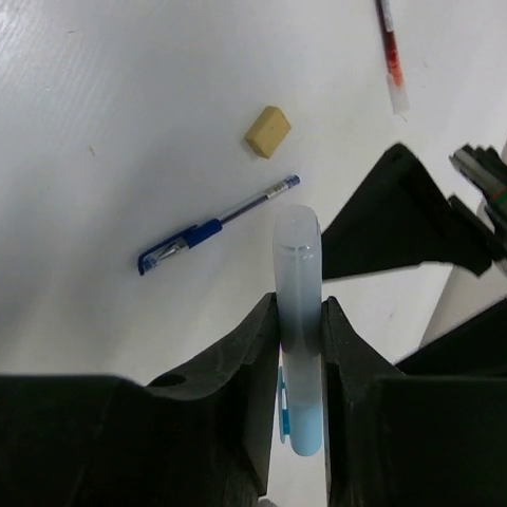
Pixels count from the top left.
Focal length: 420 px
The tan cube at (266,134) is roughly 1in across.
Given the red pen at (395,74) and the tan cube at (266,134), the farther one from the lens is the red pen.
